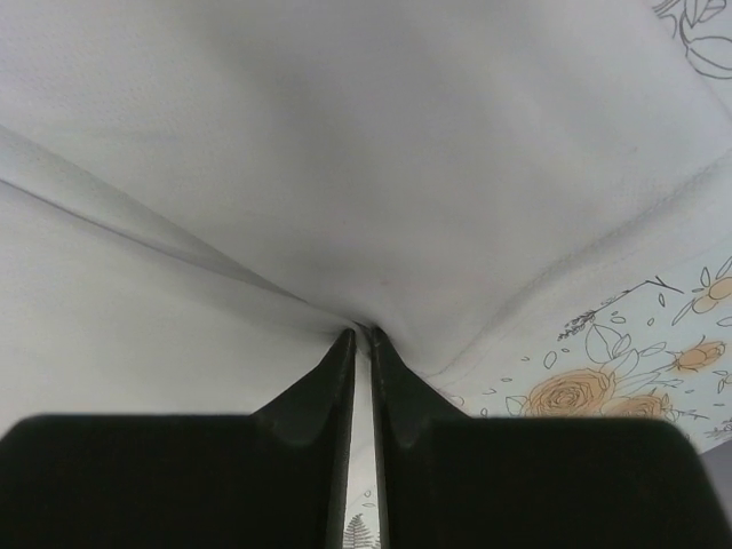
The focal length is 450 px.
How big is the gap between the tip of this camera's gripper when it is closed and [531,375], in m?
0.075

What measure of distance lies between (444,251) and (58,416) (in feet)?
0.367

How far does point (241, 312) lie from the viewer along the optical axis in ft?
0.458

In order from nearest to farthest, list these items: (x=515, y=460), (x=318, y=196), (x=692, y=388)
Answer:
(x=515, y=460) → (x=318, y=196) → (x=692, y=388)

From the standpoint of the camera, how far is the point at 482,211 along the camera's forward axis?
12.8cm

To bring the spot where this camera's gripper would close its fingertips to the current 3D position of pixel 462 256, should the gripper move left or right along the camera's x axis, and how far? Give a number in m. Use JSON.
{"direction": "right", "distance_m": 0.030}

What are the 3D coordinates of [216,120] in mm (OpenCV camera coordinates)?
(-35, -37, 104)

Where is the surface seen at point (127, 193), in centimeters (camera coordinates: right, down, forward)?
(-6.0, -2.1, 11.1)

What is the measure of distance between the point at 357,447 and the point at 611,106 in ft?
0.515

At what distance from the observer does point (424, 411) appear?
0.081 metres

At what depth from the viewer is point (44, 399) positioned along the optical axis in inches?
5.99

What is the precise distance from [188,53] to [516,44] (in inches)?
2.85

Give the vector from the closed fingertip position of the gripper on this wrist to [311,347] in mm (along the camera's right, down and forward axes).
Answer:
(-17, 4, 2)

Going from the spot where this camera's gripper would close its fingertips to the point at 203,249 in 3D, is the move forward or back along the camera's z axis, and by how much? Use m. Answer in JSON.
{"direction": "back", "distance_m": 0.025}

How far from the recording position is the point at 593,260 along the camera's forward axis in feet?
0.473

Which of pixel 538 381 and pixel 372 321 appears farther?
pixel 538 381

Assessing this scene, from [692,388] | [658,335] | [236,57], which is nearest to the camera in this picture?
[236,57]

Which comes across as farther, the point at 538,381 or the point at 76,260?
the point at 538,381

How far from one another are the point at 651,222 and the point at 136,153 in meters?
0.147

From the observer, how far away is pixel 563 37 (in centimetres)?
10.1

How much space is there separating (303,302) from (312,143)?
0.165 ft

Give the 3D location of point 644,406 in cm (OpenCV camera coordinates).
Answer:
(12.7, 5.8, 20.3)

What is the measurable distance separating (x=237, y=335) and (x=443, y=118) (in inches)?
3.57

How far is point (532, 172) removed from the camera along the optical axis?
0.402ft

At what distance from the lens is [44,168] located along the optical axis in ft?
0.345

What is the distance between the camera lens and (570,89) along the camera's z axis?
109 millimetres

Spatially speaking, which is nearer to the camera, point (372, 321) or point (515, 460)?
point (515, 460)
